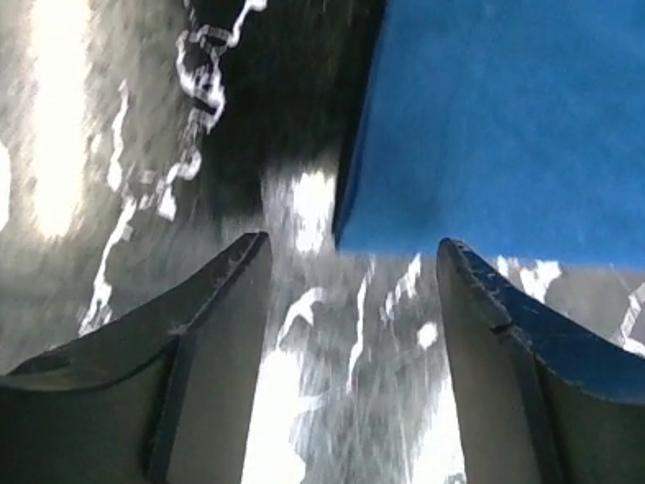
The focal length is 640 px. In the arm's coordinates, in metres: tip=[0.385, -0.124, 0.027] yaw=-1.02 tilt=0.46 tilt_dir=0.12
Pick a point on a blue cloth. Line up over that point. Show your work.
Blue cloth: pixel (627, 76)
Where the gripper would land: (342, 225)
Gap right in the picture ≈ 0.071 m
Gap up in the picture ≈ 0.036 m
Picture right, in the arm's axes = (cos(yaw), sin(yaw)) = (cos(-1.02), sin(-1.02)) = (0.523, -0.852)
Picture up, in the arm's axes = (-sin(yaw), cos(yaw)) = (0.852, 0.523)
Move = gap right × picture right + gap up × picture up = 0.071 × (0.523, -0.852) + 0.036 × (0.852, 0.523) = (0.068, -0.042) m
Target = tip + move = (0.385, -0.124) + (0.068, -0.042) = (0.453, -0.166) m
Length of the move = √(0.068² + (-0.042)²) = 0.080 m
Already lined up (within 0.02 m)? 0.080 ≥ 0.02, so no
